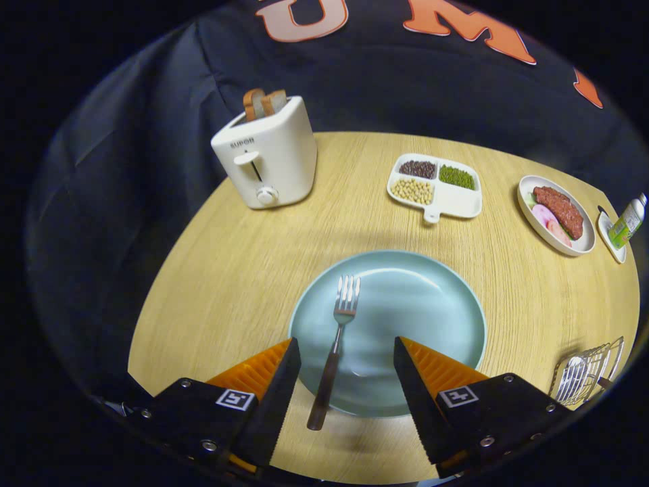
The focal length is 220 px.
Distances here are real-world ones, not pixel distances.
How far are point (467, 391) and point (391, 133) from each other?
25.57 inches

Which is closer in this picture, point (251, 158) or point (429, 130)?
point (251, 158)

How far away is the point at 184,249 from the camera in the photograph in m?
0.375

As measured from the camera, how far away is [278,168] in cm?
30.8

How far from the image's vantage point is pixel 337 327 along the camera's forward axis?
230 millimetres

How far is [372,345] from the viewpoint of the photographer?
21.1 centimetres

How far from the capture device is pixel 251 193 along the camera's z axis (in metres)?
0.345

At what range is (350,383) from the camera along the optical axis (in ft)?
0.615

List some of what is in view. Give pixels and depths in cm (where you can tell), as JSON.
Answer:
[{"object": "divided dish", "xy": [436, 186], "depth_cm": 33.1}, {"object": "fork", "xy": [340, 338], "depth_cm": 22.2}, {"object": "wire cutlery holder", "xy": [587, 370]}, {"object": "food plate", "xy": [556, 214]}, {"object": "toaster", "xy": [266, 162], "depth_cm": 29.5}]

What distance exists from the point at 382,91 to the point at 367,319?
0.644 meters

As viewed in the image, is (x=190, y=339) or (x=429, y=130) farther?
(x=429, y=130)

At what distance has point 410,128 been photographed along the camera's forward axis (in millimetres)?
544

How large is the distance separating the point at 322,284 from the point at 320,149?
41.7cm

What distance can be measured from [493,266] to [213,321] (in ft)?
1.320

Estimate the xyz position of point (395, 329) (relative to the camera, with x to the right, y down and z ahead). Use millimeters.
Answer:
(76, 108, 217)

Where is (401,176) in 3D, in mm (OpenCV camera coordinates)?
(135, -138, 362)

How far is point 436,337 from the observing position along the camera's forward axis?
19.9 cm

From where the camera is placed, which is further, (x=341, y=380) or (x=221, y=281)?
(x=221, y=281)
